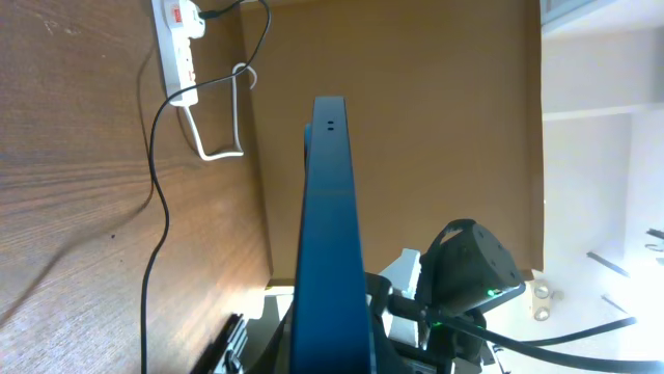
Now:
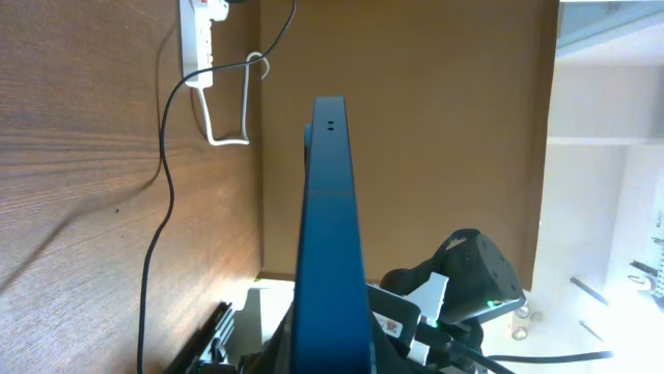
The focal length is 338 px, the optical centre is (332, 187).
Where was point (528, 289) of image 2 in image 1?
[540, 269]
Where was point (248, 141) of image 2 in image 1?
[243, 152]
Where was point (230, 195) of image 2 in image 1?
[230, 208]
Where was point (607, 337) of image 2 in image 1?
[632, 308]
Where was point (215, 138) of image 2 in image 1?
[207, 153]
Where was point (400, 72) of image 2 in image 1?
[387, 66]
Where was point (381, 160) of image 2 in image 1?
[377, 156]
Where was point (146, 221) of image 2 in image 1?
[144, 243]
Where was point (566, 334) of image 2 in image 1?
[589, 310]
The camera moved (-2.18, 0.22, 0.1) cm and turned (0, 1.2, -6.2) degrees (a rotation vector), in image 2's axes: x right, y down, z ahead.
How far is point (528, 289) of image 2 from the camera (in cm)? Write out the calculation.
In image 1: (540, 269)
Lens distortion: small
Corrected for the turn = (540, 269) rotated by (0, -1.2, 6.2) degrees = (520, 289)
Shift in x = 520 - 528 = -8 px, too small to triangulate
Depth by eye: about 95.9 cm
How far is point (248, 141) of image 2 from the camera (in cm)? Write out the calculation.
In image 1: (243, 152)
Lens distortion: small
Corrected for the turn = (243, 152) rotated by (0, -1.2, 6.2) degrees = (240, 142)
Shift in x = 240 - 248 = -8 px, too small to triangulate
Depth by eye: about 81.6 cm
